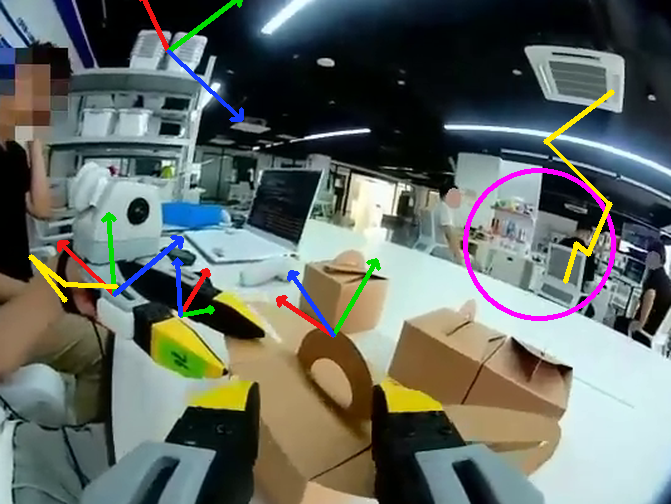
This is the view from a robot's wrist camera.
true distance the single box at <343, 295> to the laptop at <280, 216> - 52 centimetres.
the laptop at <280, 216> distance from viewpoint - 81 centimetres.
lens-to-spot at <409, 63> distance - 236 centimetres.
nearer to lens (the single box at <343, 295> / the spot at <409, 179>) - The single box at <343, 295>.
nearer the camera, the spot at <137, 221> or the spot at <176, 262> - The spot at <137, 221>.
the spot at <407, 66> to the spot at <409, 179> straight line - 317 centimetres.
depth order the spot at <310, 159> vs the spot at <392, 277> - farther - The spot at <310, 159>.
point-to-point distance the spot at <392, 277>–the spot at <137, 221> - 64 centimetres.
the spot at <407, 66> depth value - 243 centimetres.
